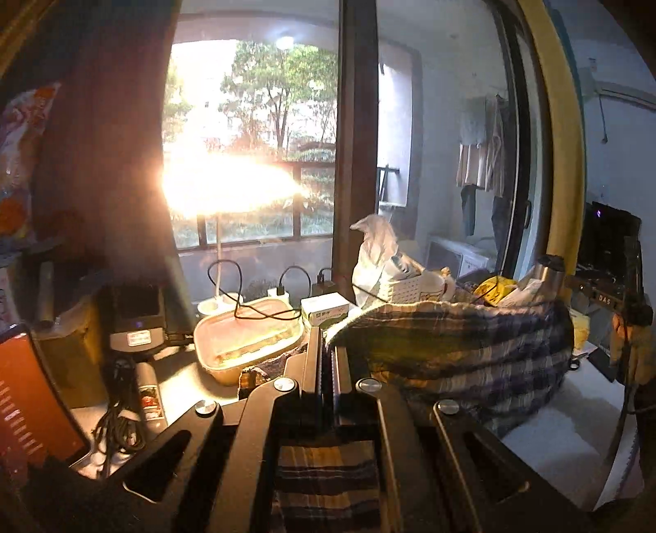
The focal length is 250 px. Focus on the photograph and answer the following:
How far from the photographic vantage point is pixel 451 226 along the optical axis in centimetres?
203.0

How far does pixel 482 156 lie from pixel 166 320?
6.376 feet

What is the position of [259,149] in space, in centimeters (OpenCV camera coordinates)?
(-13.5, -25.4, 46.9)

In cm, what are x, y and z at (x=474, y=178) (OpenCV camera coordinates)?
(112.0, -68.8, 153.4)

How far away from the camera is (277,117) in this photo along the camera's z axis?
1.503 ft

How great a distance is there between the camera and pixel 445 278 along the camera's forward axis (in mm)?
556

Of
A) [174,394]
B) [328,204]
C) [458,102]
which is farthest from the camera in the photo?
[458,102]

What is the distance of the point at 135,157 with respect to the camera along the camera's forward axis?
243 mm

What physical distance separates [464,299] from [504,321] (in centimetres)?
44.2

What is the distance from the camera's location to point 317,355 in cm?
9.7

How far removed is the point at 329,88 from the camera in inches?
18.39

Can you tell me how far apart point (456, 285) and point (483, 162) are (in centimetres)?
140.2

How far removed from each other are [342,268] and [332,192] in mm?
179

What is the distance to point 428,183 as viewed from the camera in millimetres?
2075

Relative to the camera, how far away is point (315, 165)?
52.9cm

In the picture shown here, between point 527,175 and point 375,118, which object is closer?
point 375,118

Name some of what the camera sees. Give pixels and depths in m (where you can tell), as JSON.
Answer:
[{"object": "beige lidded container", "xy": [250, 332], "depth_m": 0.361}, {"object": "lit lamp", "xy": [222, 185], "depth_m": 0.279}, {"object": "small carton", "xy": [328, 312], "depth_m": 0.381}, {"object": "red tablet", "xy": [29, 402]}, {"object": "plaid pants", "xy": [459, 349], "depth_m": 0.133}, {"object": "white table", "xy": [574, 435]}]

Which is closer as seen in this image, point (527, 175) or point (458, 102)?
point (527, 175)
